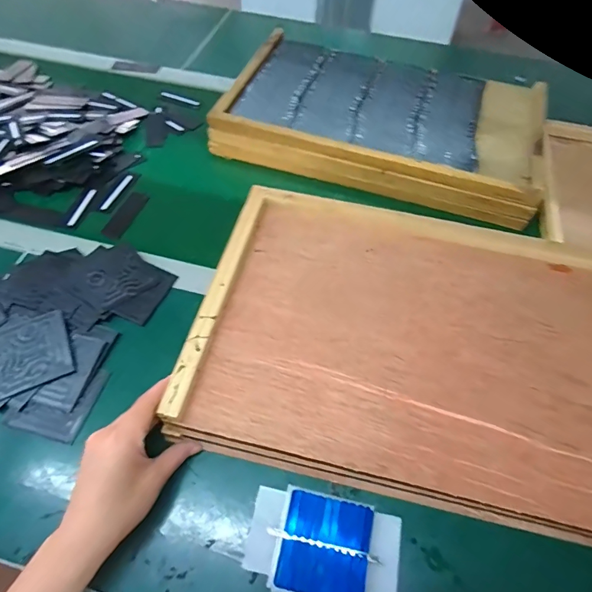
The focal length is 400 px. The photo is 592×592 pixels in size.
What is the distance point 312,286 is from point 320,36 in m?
0.882

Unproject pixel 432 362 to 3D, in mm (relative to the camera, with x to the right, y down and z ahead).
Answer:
(140, 68, 406)

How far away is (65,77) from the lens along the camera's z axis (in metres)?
0.740

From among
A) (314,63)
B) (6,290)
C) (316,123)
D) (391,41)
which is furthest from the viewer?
(391,41)

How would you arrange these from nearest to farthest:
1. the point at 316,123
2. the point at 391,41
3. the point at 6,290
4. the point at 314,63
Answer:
the point at 6,290, the point at 316,123, the point at 314,63, the point at 391,41

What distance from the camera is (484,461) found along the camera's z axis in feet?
1.149

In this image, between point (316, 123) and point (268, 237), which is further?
point (316, 123)

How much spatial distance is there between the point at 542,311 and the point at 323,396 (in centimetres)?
26.4

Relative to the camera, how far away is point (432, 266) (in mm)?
471

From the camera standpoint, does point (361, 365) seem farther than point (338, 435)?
Yes

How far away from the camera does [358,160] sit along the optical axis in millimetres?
575

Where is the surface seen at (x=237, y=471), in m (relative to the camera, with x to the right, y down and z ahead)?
(-0.057, 0.170, 0.382)

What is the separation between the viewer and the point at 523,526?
357 millimetres

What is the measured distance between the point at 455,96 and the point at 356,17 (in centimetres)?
179.6

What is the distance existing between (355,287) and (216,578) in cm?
30.6

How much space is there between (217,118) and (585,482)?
626 millimetres

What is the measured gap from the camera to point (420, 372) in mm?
399

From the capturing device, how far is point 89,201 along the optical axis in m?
0.576

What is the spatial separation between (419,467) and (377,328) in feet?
0.457

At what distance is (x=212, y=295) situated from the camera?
413mm

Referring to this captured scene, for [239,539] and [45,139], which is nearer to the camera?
[239,539]

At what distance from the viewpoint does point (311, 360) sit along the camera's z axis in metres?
0.400

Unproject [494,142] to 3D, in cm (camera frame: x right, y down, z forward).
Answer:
(30.5, -23.6, 60.7)
